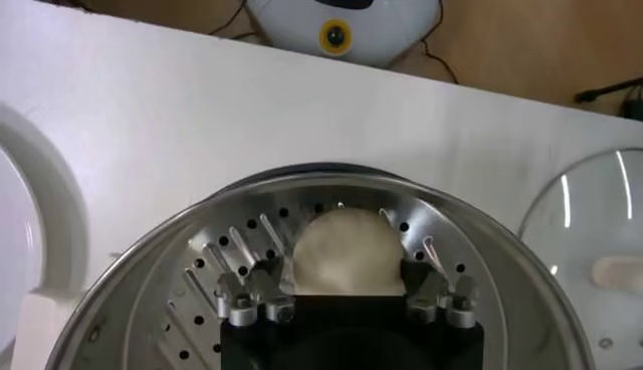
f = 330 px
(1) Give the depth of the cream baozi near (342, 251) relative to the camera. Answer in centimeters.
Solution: 22.0cm
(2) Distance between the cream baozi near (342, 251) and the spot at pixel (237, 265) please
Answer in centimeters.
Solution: 7.5cm
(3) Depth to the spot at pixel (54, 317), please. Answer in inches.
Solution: 7.0in
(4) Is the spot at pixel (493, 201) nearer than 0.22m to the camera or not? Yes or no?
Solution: No
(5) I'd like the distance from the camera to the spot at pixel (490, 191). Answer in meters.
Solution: 0.395m
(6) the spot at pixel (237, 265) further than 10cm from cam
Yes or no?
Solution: Yes
